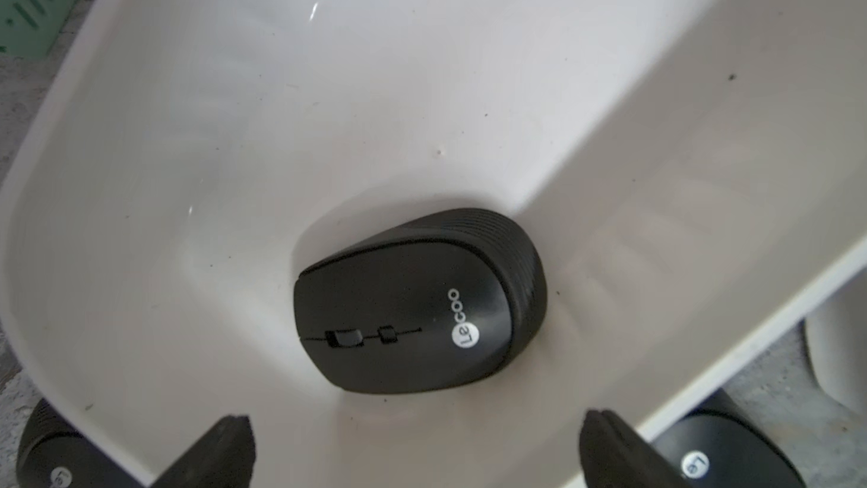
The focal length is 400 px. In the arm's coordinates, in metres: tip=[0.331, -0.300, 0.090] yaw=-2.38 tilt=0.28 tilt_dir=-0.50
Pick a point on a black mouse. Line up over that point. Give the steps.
Black mouse: pixel (421, 307)
Spot straight below the gripper: (428, 332)
Offset right in the picture: about -0.002 m
Offset up in the picture: about 0.008 m
Picture right, in the arm's axes = (cos(yaw), sin(yaw)) = (cos(-2.38), sin(-2.38)) = (-0.724, -0.690)
Picture up, in the arm's axes = (-sin(yaw), cos(yaw)) = (0.690, -0.724)
Move = offset right * picture right + offset up * picture up = -0.002 * (-0.724, -0.690) + 0.008 * (0.690, -0.724) = (0.007, -0.004) m
New position = tip + move = (0.331, -0.300) + (0.007, -0.004) = (0.338, -0.304) m
Distance to move = sqrt(0.007^2 + (-0.004)^2) = 0.008 m
Lined up before moving (within 0.02 m)? 0.008 < 0.02, so yes
